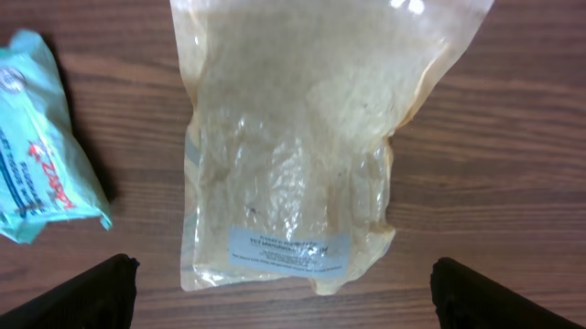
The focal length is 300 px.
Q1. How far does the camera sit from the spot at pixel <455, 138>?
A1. 19.8cm

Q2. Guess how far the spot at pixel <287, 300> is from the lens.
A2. 24.5cm

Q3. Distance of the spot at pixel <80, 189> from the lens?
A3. 17.7cm

